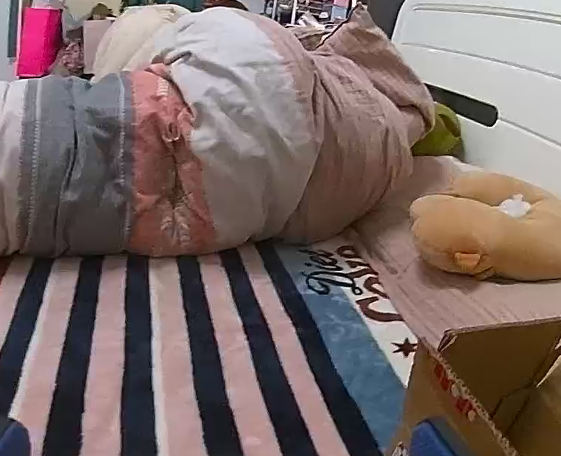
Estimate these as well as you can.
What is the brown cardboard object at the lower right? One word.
Box
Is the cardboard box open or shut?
open
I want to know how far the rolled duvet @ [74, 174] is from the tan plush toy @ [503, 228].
57.1 centimetres
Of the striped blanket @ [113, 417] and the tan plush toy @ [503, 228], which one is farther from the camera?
the tan plush toy
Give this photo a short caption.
Bundled bedding on a striped bed
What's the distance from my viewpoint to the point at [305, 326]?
55.4 centimetres
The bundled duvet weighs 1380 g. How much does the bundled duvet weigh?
The bundled duvet weighs 1380 g.
